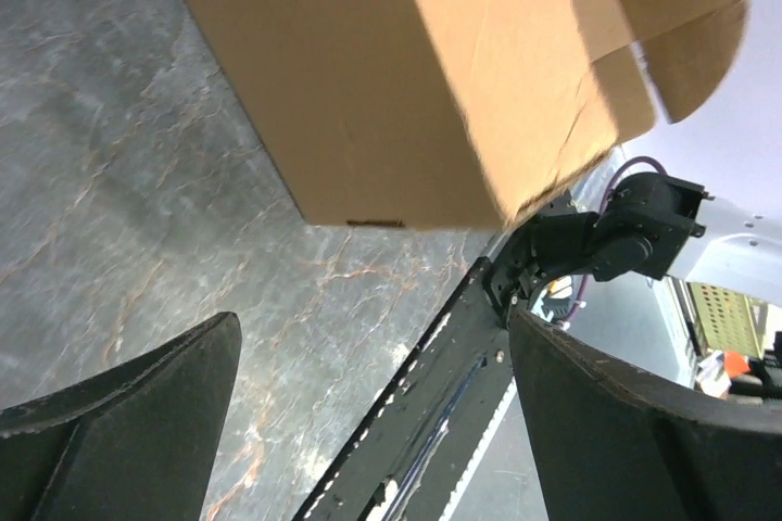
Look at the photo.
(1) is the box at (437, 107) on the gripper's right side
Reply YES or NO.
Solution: YES
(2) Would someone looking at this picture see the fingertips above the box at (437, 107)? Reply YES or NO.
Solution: NO.
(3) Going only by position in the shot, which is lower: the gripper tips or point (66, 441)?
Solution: Point (66, 441).
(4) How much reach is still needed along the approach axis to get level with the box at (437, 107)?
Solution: About 94 mm.
